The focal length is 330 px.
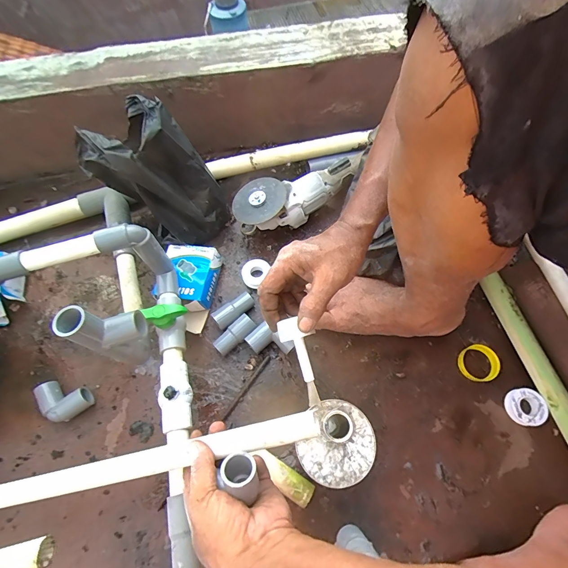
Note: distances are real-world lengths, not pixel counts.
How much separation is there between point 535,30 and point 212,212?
50.2 centimetres

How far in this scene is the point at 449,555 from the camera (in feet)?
1.44

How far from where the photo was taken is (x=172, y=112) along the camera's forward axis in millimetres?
586

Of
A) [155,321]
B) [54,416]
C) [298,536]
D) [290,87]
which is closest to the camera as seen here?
[298,536]

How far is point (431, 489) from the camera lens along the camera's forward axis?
0.47 meters

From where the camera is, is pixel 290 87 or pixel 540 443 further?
pixel 290 87

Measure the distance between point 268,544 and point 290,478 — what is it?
18.9 centimetres

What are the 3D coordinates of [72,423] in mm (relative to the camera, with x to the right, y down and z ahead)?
(-329, 217, 511)

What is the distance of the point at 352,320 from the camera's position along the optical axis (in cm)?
51.9

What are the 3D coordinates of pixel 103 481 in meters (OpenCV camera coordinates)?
(-0.206, 0.225, 0.375)

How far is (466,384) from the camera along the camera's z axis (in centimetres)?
52.5

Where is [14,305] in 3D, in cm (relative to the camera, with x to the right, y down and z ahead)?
(-46.9, 3.7, 57.3)

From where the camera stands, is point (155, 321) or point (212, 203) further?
point (212, 203)

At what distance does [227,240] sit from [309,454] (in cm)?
39.5

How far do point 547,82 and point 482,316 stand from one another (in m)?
0.48

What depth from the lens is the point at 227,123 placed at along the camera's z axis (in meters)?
0.63

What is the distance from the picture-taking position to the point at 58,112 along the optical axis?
0.56 meters

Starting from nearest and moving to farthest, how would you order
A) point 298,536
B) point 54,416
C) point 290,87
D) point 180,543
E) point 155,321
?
point 298,536, point 180,543, point 155,321, point 54,416, point 290,87

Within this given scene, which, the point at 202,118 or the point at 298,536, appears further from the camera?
the point at 202,118

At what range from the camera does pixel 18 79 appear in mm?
546

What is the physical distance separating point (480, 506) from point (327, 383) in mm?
262

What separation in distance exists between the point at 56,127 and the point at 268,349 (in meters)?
0.54

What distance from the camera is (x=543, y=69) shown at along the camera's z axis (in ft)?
0.49
